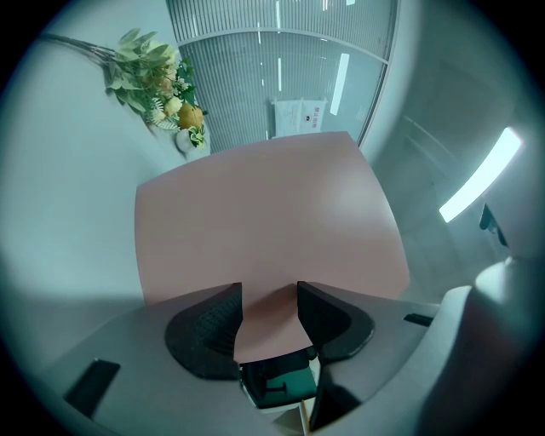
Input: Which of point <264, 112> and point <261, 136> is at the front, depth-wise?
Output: point <264, 112>
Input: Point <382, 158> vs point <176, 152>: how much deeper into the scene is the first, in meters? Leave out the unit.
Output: 1.321
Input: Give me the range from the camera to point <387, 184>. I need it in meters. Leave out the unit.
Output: 1.772
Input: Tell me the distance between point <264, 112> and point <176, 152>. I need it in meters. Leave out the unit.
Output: 0.924
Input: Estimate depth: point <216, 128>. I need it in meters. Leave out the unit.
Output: 0.847
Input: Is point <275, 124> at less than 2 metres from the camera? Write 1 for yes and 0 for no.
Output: 1
